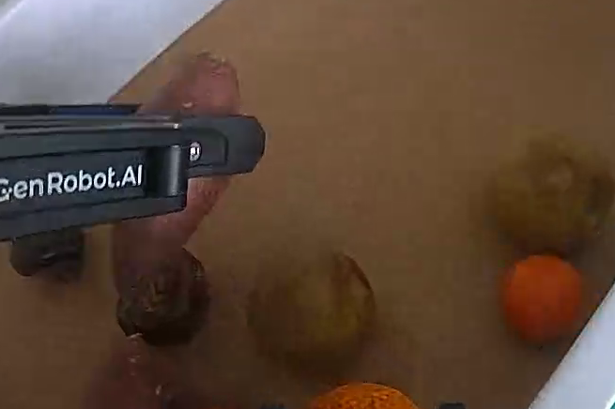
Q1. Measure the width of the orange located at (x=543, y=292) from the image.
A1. 0.03 m

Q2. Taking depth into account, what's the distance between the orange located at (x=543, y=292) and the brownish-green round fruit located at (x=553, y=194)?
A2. 0.04 m

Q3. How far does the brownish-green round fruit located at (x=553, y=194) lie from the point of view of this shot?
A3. 0.21 m

